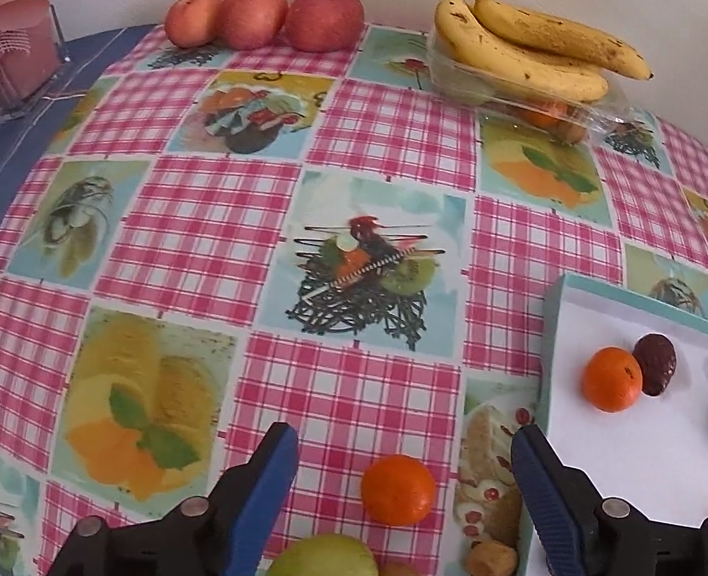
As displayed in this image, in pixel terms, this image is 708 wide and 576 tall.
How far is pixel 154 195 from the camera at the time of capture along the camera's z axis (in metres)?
0.255

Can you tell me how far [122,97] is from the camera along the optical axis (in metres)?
0.307

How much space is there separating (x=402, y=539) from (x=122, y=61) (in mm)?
525

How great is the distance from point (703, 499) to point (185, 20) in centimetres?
62.6

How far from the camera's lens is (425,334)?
21.7 cm

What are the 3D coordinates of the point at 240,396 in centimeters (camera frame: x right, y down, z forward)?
(-6.2, 5.6, 19.8)

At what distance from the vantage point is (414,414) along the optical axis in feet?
0.647

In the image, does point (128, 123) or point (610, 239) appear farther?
point (128, 123)

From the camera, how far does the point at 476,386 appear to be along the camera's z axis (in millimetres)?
204

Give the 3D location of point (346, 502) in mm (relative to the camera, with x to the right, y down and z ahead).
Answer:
(-6, 107, 176)

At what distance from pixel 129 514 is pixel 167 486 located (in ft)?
0.105

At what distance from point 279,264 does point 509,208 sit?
0.517ft

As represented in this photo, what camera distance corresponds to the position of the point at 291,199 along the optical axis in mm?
253

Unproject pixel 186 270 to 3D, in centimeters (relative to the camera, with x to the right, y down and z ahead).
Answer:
(-10.5, -1.3, 23.0)

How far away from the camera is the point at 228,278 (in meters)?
0.228

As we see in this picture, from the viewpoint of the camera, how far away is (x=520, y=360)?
21.1 cm

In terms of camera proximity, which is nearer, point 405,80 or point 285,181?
point 285,181

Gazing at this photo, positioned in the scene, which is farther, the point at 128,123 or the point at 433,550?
the point at 128,123

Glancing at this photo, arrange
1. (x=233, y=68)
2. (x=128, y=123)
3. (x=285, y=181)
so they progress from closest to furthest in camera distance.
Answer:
1. (x=285, y=181)
2. (x=128, y=123)
3. (x=233, y=68)

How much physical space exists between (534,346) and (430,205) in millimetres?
113

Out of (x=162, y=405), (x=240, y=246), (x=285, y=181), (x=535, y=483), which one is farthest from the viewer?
(x=285, y=181)

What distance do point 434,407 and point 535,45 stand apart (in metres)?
0.304

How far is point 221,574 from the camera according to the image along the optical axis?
0.190ft
